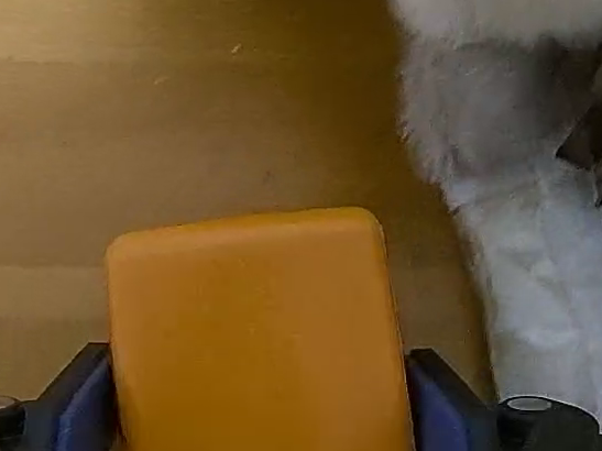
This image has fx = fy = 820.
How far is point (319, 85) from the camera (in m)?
0.197
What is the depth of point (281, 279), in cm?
13.1
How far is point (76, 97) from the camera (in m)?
0.188
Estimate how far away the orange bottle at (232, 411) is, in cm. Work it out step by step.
True span ≈ 4.7 cm
Endpoints: (119, 424), (408, 393)
Span in pixels = √((408 - 119)² + (424 - 393)²) = 291 px
Depth = focal length × true span / span in pixels = 820 × 4.7 / 291 = 13.2 cm
